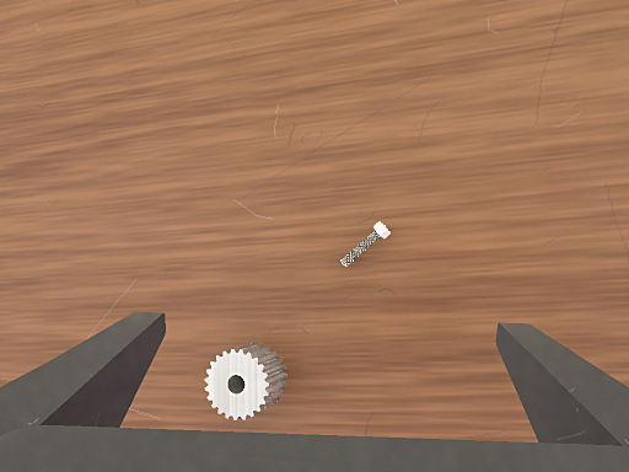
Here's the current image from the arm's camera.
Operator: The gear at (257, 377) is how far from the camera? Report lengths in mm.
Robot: about 177mm
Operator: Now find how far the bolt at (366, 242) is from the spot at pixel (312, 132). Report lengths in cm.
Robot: about 4.2cm
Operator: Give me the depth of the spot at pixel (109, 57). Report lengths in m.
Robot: about 0.221m
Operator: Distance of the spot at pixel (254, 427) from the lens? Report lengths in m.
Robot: about 0.194m
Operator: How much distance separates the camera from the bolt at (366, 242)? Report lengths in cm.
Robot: about 18.4cm
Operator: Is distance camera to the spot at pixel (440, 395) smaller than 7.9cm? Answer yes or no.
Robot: no
